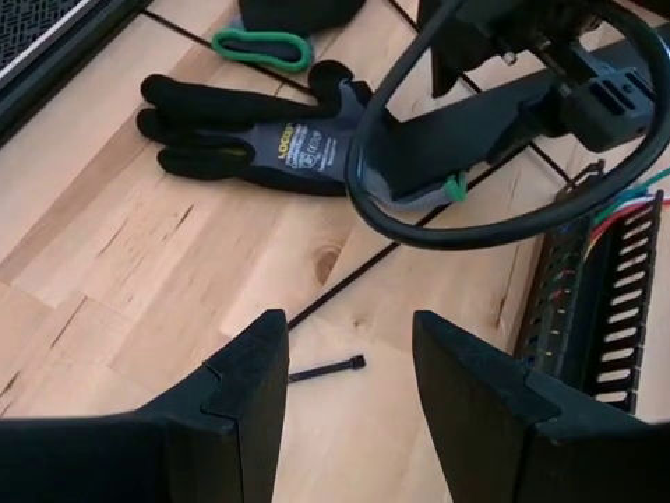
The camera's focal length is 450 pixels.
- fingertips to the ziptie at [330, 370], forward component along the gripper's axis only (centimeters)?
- Only counting the approach direction, the ziptie at [330, 370] is forward of the fingertip plane by 13.4 centimeters.
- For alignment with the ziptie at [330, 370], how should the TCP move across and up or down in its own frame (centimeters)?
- In gripper coordinates, pointing the fingers straight at the ziptie at [330, 370] calls for a shift of 0.1 centimeters left and 10.1 centimeters down.
